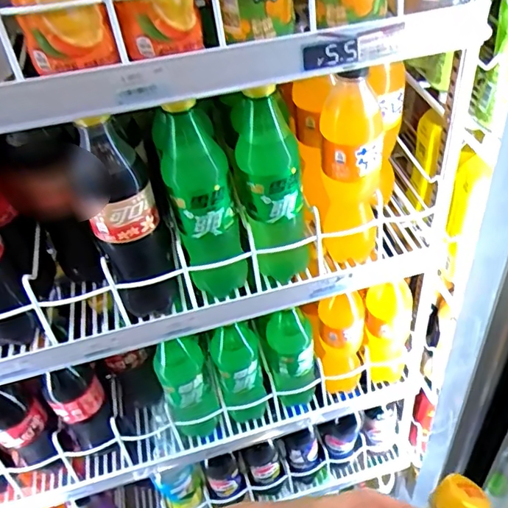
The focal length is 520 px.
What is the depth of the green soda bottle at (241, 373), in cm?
71.9
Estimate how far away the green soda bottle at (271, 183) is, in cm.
54.0
